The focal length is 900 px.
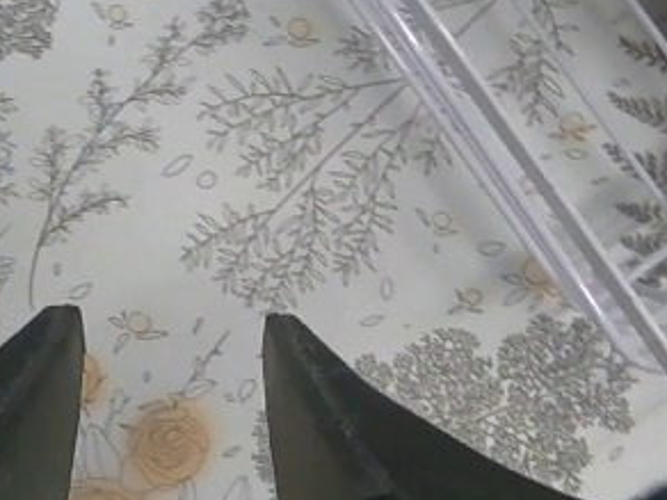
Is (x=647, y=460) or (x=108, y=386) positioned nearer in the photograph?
(x=108, y=386)

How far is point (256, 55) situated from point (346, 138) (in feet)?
0.14

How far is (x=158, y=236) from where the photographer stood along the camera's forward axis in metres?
0.31

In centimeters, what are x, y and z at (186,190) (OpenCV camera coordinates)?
(-5.2, -2.1, 31.0)

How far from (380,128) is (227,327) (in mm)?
87

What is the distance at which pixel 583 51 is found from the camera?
0.33 m

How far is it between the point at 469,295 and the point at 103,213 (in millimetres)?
130

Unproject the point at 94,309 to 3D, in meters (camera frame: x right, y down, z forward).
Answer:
(-0.083, 0.021, 0.306)

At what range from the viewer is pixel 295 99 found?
0.31m

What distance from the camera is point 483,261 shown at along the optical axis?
322mm

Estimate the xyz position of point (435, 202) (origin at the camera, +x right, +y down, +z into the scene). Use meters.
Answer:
(0.034, -0.017, 0.320)

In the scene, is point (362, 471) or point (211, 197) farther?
point (211, 197)

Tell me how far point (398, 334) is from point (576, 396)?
0.210 ft

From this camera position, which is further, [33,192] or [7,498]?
[33,192]

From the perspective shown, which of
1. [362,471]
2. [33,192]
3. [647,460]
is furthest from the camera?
[647,460]

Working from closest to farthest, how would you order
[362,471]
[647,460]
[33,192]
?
[362,471] → [33,192] → [647,460]

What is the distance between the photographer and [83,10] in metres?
0.30

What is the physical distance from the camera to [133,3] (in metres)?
0.31

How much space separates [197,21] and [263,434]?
146mm

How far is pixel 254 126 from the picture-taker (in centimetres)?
31.3

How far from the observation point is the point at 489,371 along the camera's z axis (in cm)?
32.2

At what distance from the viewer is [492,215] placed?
1.058 feet

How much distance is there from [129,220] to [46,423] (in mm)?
203
